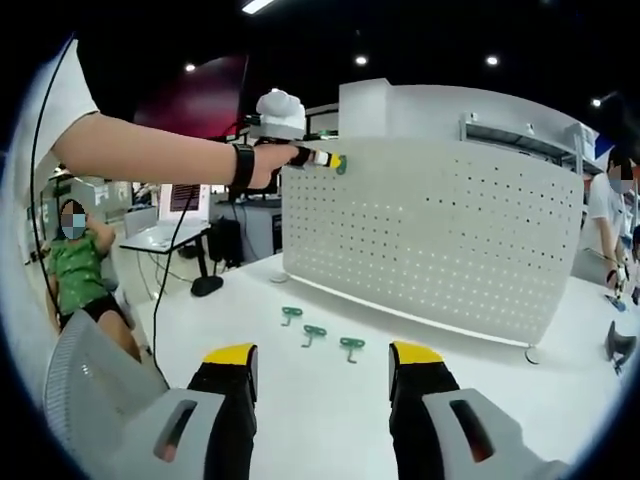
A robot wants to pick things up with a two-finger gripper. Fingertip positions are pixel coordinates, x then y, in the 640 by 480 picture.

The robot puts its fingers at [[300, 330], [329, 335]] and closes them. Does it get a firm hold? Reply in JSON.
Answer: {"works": true}

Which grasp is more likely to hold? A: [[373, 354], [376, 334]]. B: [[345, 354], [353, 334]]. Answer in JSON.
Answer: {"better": "B", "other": "misses"}

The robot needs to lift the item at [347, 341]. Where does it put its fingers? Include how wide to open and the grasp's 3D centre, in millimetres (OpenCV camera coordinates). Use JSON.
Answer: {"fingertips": [[328, 342], [375, 346]], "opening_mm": 84, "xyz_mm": [52, 173, 344]}

